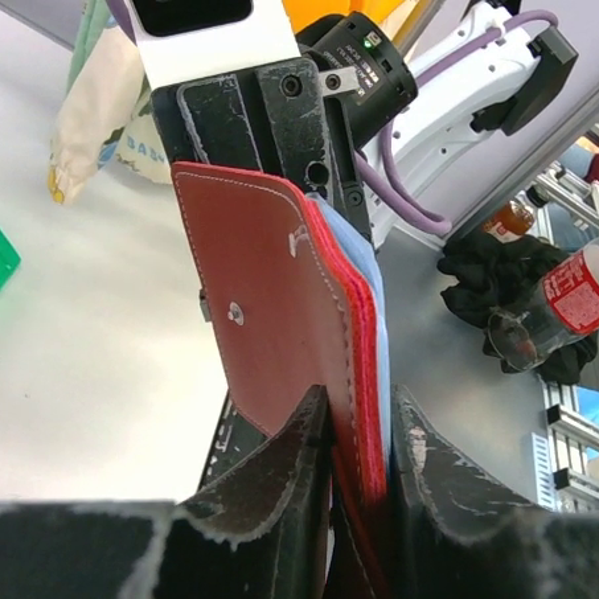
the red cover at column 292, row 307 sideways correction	Left by 1.6 centimeters
